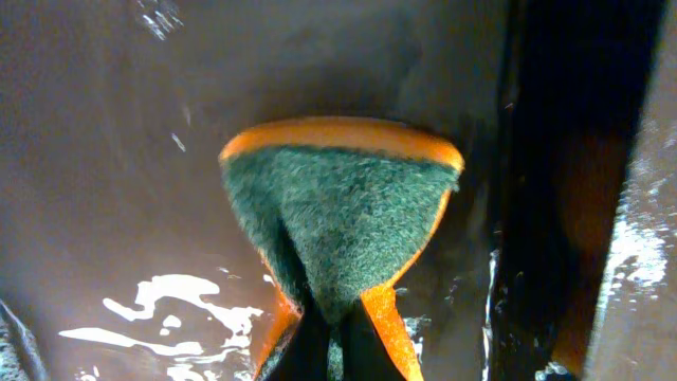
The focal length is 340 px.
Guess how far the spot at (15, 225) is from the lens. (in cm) That's 11.1 cm.
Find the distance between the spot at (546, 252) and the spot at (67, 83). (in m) Roughly 0.146 m in a straight line.
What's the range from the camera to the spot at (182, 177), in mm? That's 102 mm.
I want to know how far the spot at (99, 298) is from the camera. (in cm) It's roughly 12.0 cm from the lens.
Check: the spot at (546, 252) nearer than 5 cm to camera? no
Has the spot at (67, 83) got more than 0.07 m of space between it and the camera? yes
